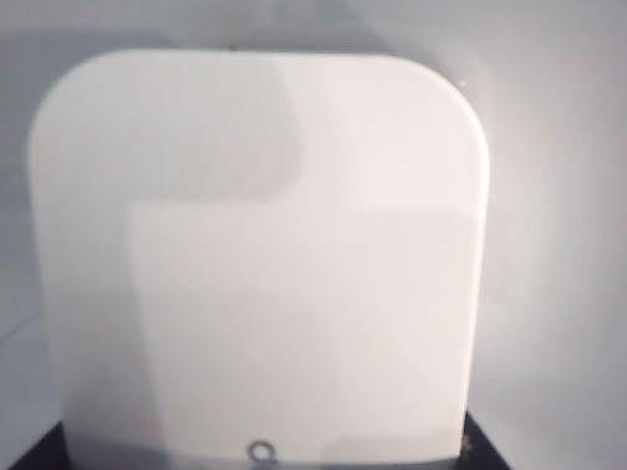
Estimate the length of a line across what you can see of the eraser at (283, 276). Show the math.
True size ≈ 6.2 cm
Edges: (42, 276), (479, 276)
Size in the image = 479 − 42 = 437 px
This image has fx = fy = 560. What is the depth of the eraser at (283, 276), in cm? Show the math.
Distance from the camera = focal length × true size / size in the image = 560 × 6.2 / 437 = 7.9 cm
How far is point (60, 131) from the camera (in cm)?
7.4
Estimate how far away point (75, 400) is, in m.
0.083
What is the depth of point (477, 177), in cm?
7.9
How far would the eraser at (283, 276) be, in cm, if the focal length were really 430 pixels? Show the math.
Distance from the camera = focal length × true size / size in the image = 430 × 6.2 / 437 = 6.1 cm
